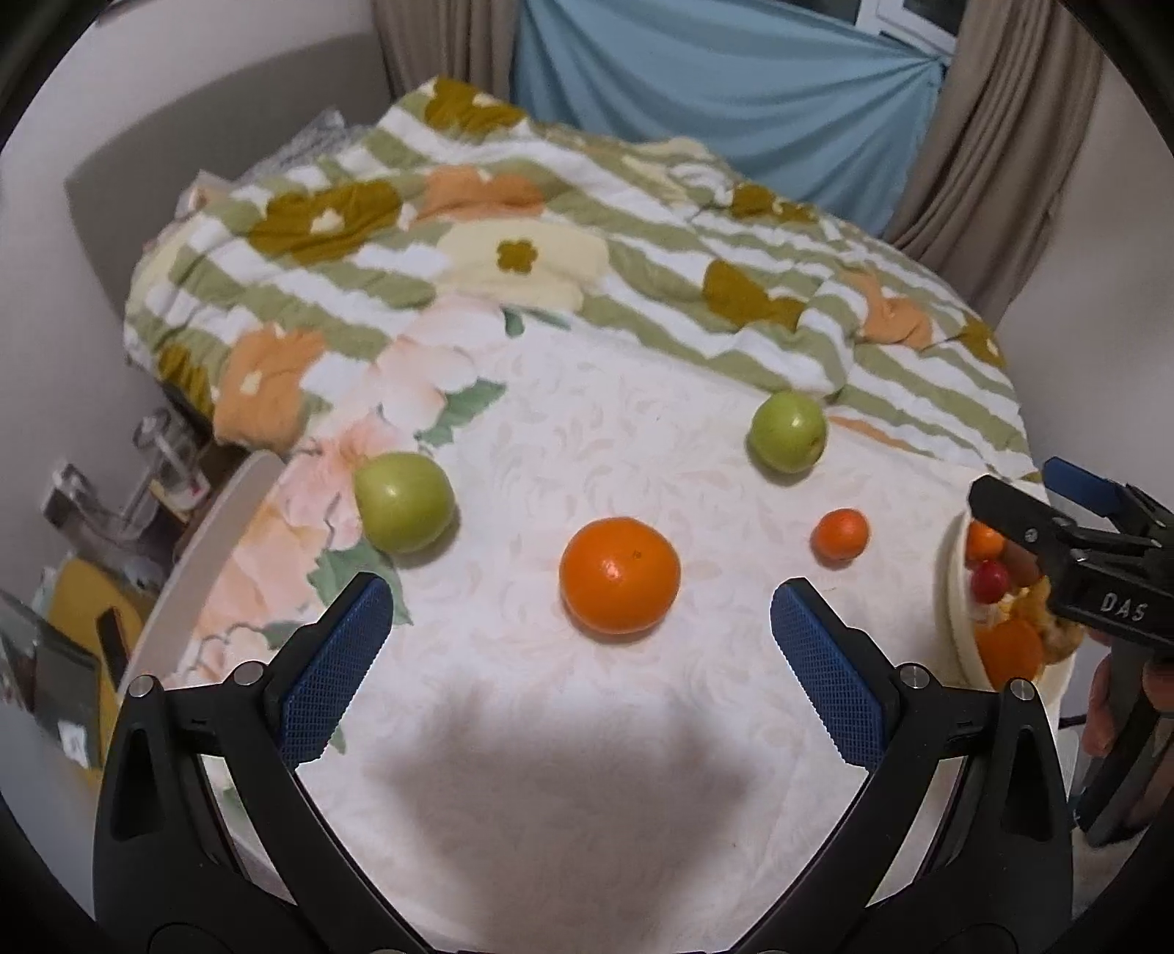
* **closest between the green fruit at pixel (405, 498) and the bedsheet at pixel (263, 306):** green fruit
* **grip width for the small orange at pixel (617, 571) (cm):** 5.7
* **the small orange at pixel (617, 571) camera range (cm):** 19.8
